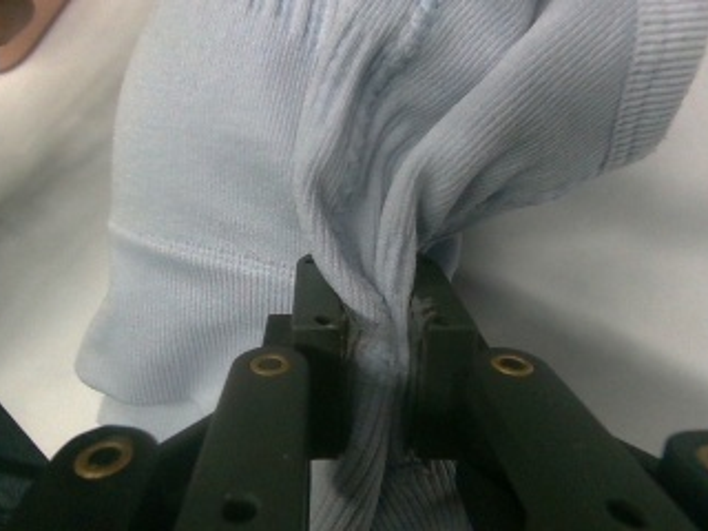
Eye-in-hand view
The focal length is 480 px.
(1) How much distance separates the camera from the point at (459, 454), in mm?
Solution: about 77 millimetres
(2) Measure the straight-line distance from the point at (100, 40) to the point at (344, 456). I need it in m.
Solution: about 0.293 metres
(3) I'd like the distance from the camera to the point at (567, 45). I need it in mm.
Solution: about 82 millimetres
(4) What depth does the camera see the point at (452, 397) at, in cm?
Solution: about 7.8 centimetres
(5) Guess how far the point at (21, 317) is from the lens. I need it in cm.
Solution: about 21.6 centimetres
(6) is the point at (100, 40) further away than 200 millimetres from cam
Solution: yes
